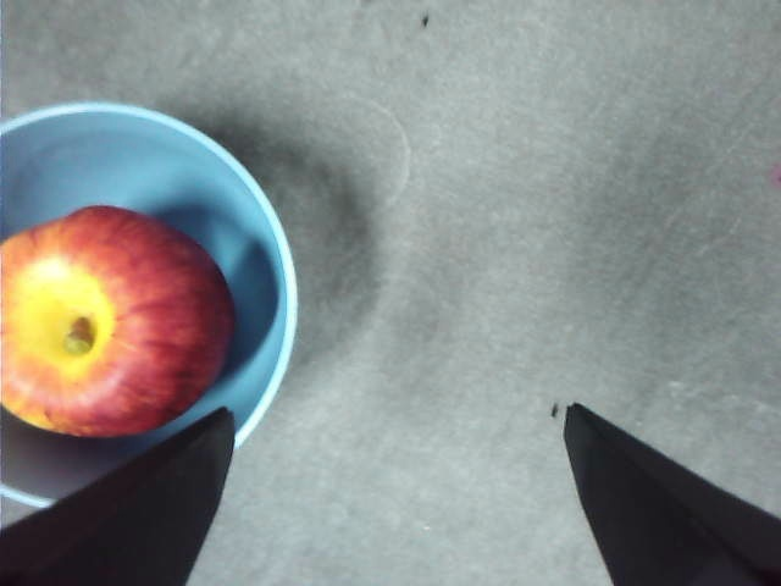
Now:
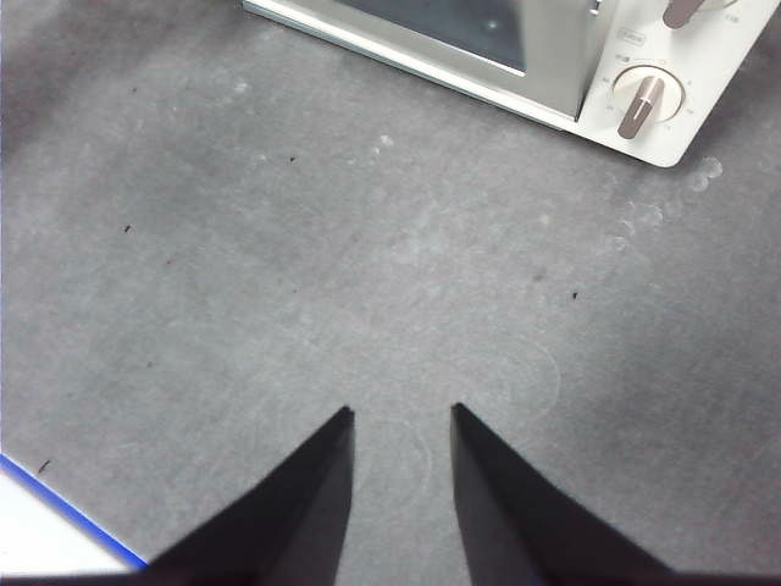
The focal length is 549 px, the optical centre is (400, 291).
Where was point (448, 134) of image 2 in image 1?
out of view
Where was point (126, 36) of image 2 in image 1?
out of view
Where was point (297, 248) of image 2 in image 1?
out of view
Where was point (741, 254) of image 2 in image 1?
out of view
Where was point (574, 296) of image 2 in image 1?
[424, 22]
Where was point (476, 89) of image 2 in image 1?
out of view
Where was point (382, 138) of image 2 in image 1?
out of view
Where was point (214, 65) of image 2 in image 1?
out of view
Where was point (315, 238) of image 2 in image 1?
out of view
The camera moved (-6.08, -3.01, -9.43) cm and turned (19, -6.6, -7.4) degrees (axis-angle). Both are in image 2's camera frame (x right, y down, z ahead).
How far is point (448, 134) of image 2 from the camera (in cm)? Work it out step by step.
Same point in image 1: out of view, so can't triangulate
Depth by eye ≈ 39.1 cm
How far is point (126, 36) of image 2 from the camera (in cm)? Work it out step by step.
Same point in image 1: out of view, so can't triangulate
Depth by eye ≈ 44.8 cm
